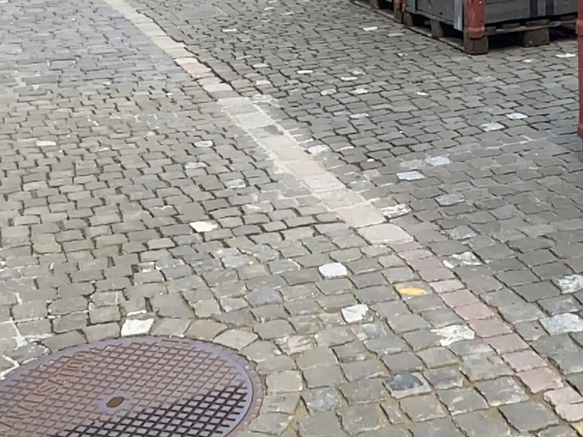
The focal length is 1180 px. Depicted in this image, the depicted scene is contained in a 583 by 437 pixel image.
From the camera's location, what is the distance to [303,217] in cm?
415

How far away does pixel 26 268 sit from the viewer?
12.5ft

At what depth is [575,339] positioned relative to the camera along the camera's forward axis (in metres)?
3.07

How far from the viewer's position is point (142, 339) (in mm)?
3256

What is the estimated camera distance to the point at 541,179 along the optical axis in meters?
4.34

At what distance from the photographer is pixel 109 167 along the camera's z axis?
15.9 feet

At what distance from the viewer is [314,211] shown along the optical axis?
4196mm

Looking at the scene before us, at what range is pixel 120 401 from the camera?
2.95m

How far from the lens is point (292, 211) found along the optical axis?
421cm
